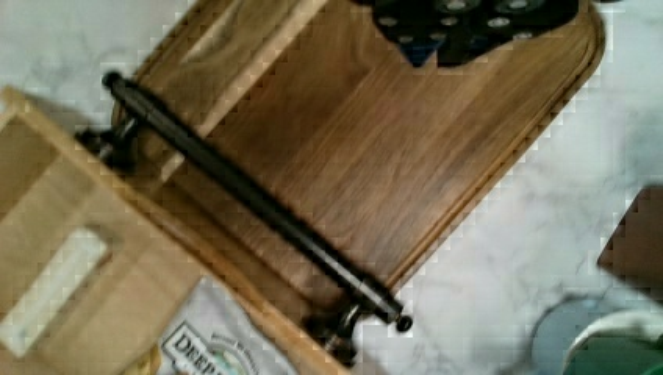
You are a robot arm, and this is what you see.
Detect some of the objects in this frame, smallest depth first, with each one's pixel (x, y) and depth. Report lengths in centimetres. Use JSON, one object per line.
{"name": "silver snack bag", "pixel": [210, 335], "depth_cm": 39.2}
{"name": "white rectangular block", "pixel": [82, 250], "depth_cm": 39.4}
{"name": "wooden drawer", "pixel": [50, 188], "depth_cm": 43.0}
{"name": "wooden cabinet", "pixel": [380, 155], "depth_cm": 43.2}

